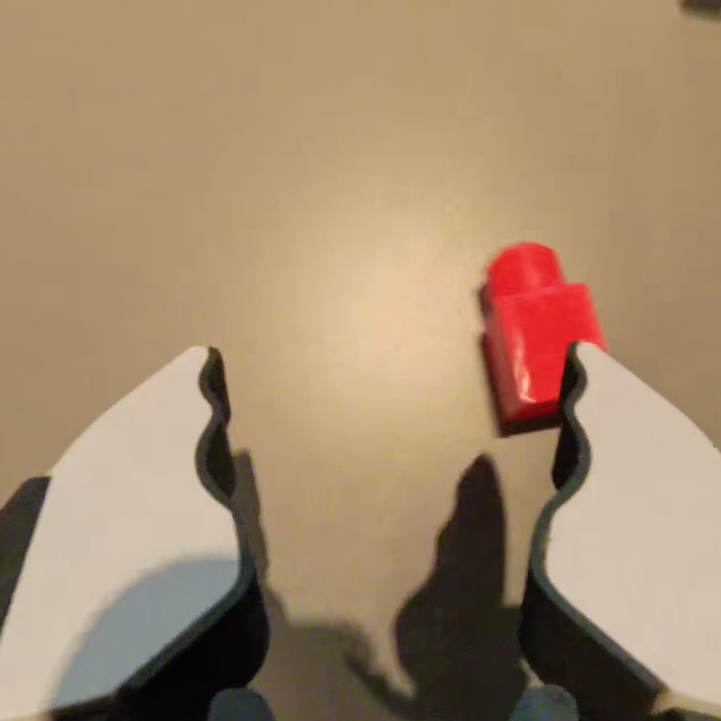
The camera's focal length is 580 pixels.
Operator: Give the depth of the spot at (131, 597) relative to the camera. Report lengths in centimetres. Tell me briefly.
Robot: Measured from the camera, the spot at (131, 597) is 7.1cm away.
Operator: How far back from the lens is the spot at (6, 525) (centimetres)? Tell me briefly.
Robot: The spot at (6, 525) appears at a camera distance of 8.2cm.
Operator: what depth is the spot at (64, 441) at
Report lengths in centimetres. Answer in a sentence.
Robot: Seen from the camera, the spot at (64, 441) lies at a depth of 21.5cm.
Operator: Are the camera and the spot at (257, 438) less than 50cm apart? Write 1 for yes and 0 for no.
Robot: 1
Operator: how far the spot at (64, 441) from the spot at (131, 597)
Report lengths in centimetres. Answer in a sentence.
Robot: The distance of the spot at (64, 441) from the spot at (131, 597) is about 16.4cm.
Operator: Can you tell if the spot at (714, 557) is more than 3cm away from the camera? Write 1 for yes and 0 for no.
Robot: 1
